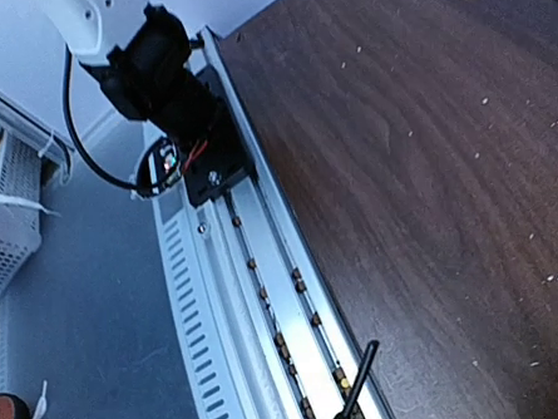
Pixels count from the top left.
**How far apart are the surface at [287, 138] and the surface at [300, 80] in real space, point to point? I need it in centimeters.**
My estimate is 6.9 centimeters.

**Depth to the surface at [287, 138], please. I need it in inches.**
About 14.6 inches from the camera.

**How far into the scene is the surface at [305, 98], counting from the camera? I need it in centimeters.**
It's about 38.3 centimeters away.

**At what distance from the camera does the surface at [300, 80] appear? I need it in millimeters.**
399 millimeters.

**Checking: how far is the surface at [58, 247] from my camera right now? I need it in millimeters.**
I'd estimate 515 millimeters.

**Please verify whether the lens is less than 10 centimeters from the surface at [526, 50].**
nope

